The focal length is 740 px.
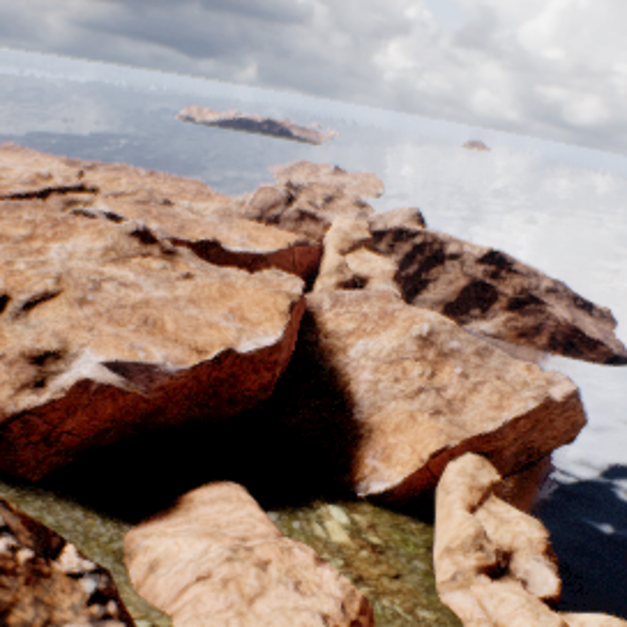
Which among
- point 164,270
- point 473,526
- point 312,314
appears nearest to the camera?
point 473,526

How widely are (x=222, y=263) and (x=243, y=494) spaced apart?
43065mm

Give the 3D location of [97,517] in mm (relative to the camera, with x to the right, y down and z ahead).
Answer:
(-10751, 10282, 35473)

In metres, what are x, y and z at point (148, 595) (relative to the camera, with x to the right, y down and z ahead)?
(-7.21, 12.40, 30.56)

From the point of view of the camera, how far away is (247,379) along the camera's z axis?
49422 mm

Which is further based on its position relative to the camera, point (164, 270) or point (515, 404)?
point (164, 270)

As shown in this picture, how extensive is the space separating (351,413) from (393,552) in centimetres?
1543

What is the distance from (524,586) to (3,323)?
117 ft

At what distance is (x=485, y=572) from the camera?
41577mm

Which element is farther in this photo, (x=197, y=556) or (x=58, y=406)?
(x=58, y=406)

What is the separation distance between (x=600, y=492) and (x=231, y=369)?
33.5 meters

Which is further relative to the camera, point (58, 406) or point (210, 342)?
point (210, 342)

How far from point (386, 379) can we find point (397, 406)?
515cm

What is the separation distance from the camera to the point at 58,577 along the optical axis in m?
22.7

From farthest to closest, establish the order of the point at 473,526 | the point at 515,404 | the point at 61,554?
the point at 515,404
the point at 473,526
the point at 61,554

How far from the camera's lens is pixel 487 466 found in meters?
51.2

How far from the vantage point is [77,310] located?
152 feet

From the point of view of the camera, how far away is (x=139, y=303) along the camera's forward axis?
171ft

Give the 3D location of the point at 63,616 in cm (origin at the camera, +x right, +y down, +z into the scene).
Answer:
(-779, 946, 2163)

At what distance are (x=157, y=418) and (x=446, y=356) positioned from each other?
28.6 meters

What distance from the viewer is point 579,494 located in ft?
193

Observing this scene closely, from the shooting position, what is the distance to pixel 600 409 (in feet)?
252

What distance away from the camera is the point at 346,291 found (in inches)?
3008
